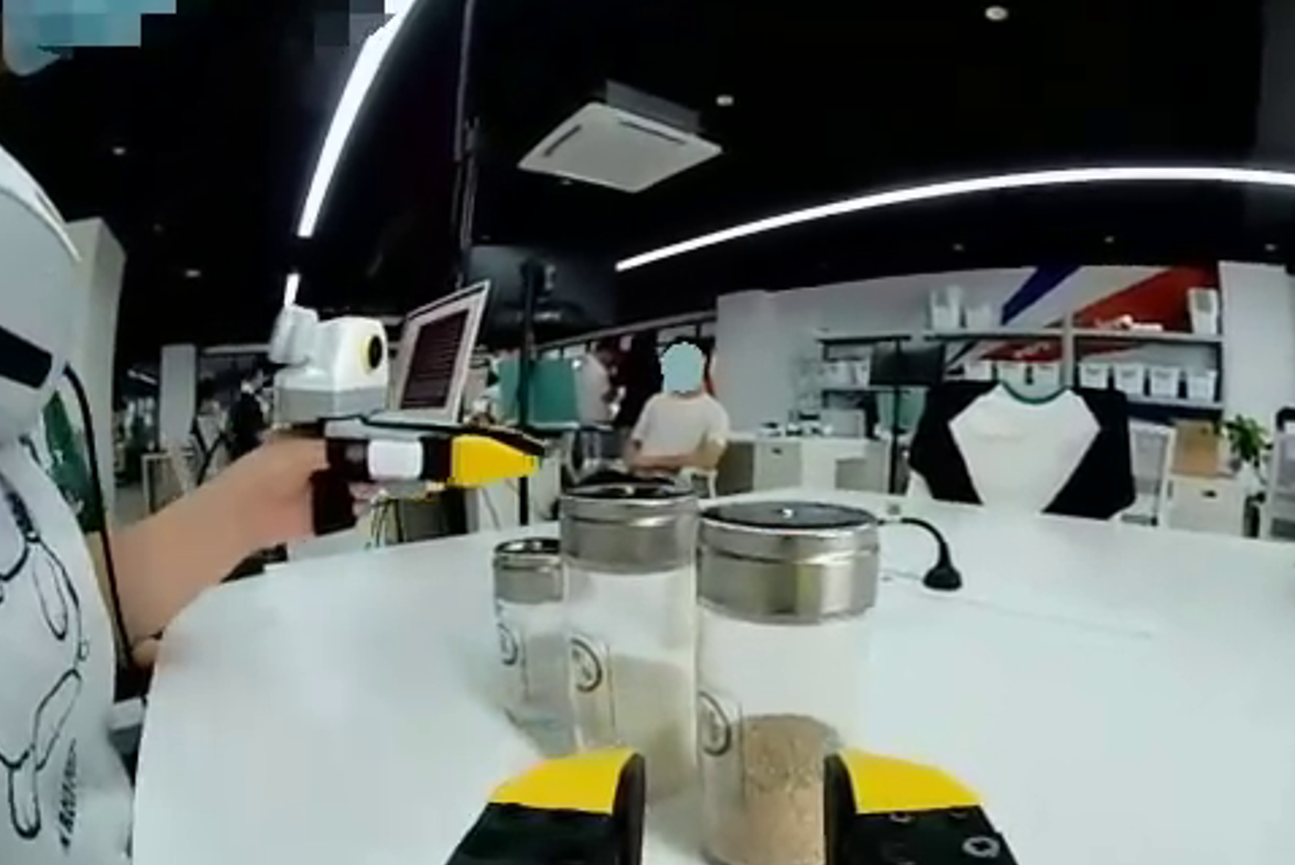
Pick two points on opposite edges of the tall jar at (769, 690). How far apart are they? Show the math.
Physical size: about 4.9 cm
Endpoints: (700, 690), (862, 690)
Apparent size = 862 - 700 = 162 px
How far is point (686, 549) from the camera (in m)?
0.207
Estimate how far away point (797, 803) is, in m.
0.158
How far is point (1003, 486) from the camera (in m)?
1.064
